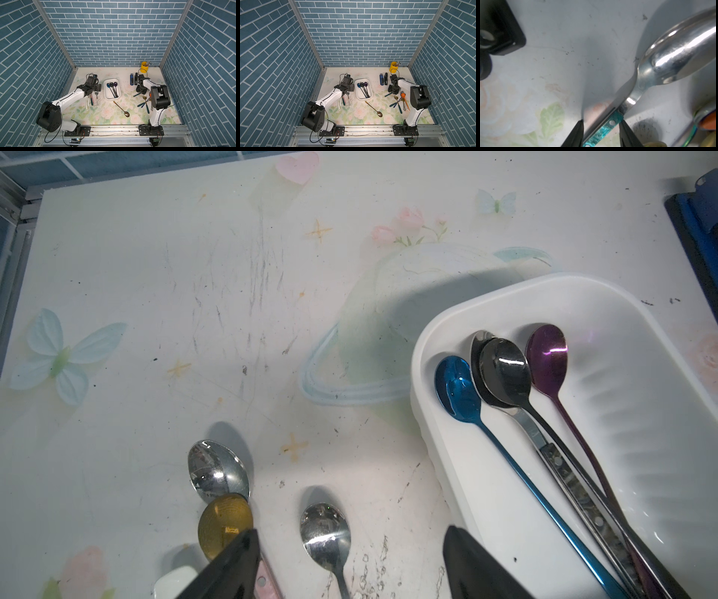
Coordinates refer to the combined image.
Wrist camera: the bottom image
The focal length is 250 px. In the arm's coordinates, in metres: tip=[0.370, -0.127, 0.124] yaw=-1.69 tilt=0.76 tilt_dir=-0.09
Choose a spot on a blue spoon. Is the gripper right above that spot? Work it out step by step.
Blue spoon: pixel (457, 387)
Going straight down, the gripper lands at: (356, 493)
Error right in the picture ≈ 0.081 m
Error up in the picture ≈ 0.076 m
Picture right, in the arm's axes = (cos(yaw), sin(yaw)) = (cos(-1.69), sin(-1.69)) = (-0.119, -0.993)
Picture up, in the arm's axes = (-sin(yaw), cos(yaw)) = (0.993, -0.119)
Move = error right × picture right + error up × picture up = 0.081 × (-0.119, -0.993) + 0.076 × (0.993, -0.119) = (0.066, -0.089) m
New position = tip + move = (0.370, -0.127) + (0.066, -0.089) = (0.436, -0.216) m
Distance to move = √(0.066² + (-0.089)²) = 0.111 m
Lined up (within 0.02 m)? 0.111 ≥ 0.02, so no
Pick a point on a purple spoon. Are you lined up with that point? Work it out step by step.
Purple spoon: pixel (548, 356)
Going straight down, the gripper lands at: (356, 493)
Error right in the picture ≈ 0.159 m
Error up in the picture ≈ 0.101 m
Picture right, in the arm's axes = (cos(yaw), sin(yaw)) = (cos(-1.69), sin(-1.69)) = (-0.119, -0.993)
Picture up, in the arm's axes = (-sin(yaw), cos(yaw)) = (0.993, -0.119)
Move = error right × picture right + error up × picture up = 0.159 × (-0.119, -0.993) + 0.101 × (0.993, -0.119) = (0.081, -0.170) m
New position = tip + move = (0.370, -0.127) + (0.081, -0.170) = (0.451, -0.297) m
Distance to move = √(0.081² + (-0.170)²) = 0.188 m
Lined up (within 0.02 m)? 0.188 ≥ 0.02, so no
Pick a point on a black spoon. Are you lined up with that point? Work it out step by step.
Black spoon: pixel (505, 372)
Going straight down, the gripper lands at: (356, 493)
Error right in the picture ≈ 0.117 m
Error up in the picture ≈ 0.085 m
Picture right, in the arm's axes = (cos(yaw), sin(yaw)) = (cos(-1.69), sin(-1.69)) = (-0.119, -0.993)
Picture up, in the arm's axes = (-sin(yaw), cos(yaw)) = (0.993, -0.119)
Move = error right × picture right + error up × picture up = 0.117 × (-0.119, -0.993) + 0.085 × (0.993, -0.119) = (0.070, -0.126) m
New position = tip + move = (0.370, -0.127) + (0.070, -0.126) = (0.440, -0.253) m
Distance to move = √(0.070² + (-0.126)²) = 0.144 m
Lined up (within 0.02 m)? 0.144 ≥ 0.02, so no
